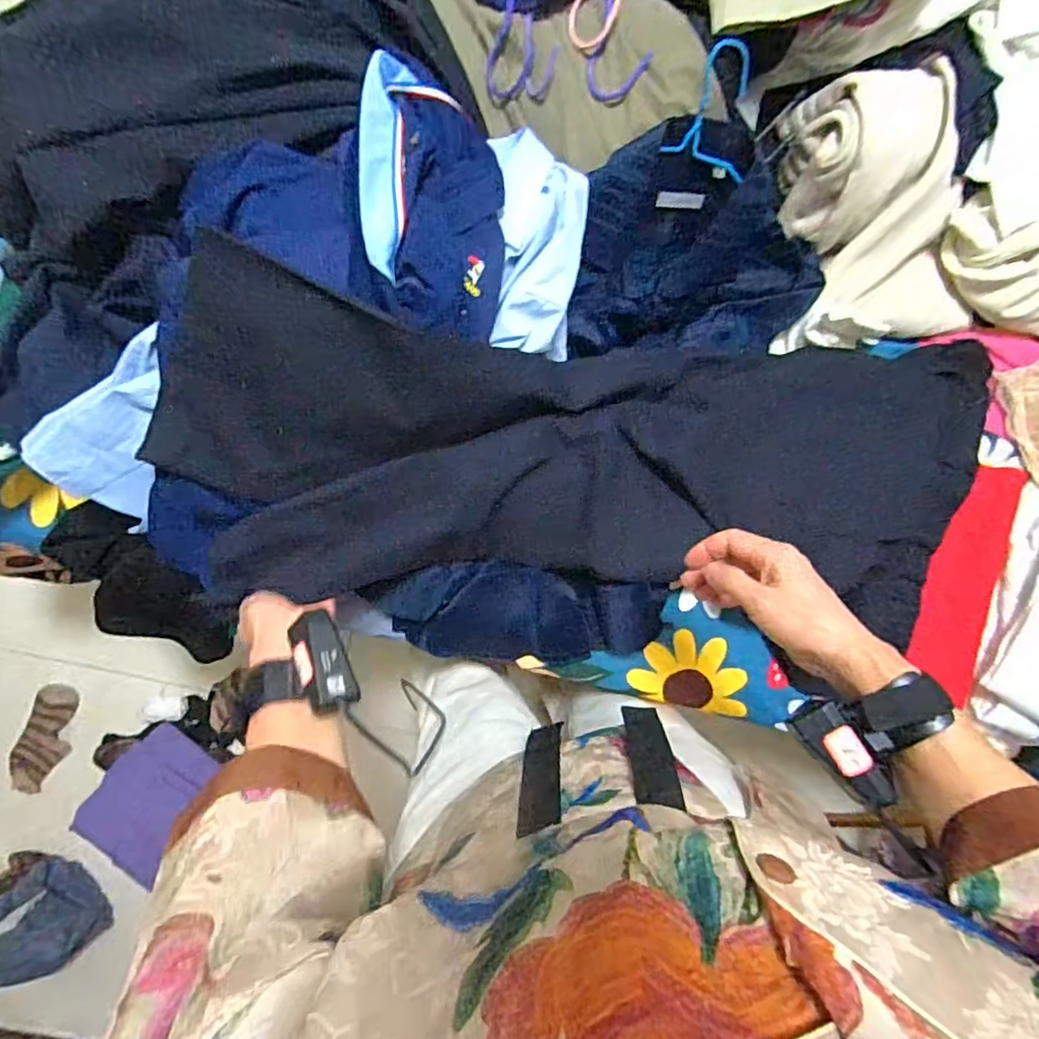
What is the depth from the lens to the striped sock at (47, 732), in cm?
122.0
